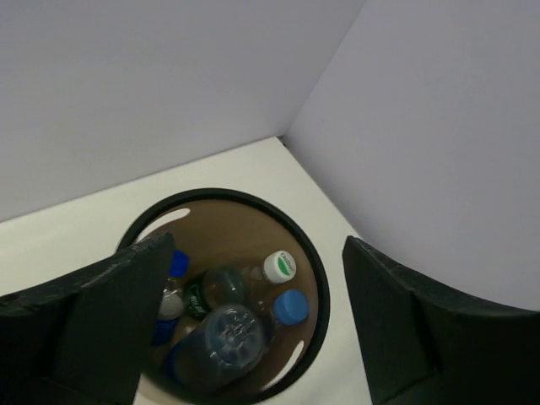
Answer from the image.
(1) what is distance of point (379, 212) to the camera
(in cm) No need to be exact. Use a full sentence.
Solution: The camera is separated from point (379, 212) by 72 centimetres.
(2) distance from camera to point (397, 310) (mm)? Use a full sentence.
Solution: From the viewpoint of this photo, point (397, 310) is 88 millimetres away.
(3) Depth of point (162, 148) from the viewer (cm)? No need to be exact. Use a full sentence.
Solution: From the lens, point (162, 148) is about 57 centimetres away.
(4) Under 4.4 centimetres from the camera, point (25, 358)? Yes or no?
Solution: no
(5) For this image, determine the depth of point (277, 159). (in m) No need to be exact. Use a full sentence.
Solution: From the viewpoint of this photo, point (277, 159) is 0.78 metres away.
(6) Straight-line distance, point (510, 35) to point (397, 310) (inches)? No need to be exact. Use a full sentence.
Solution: The real-world distance between point (510, 35) and point (397, 310) is approximately 22 inches.
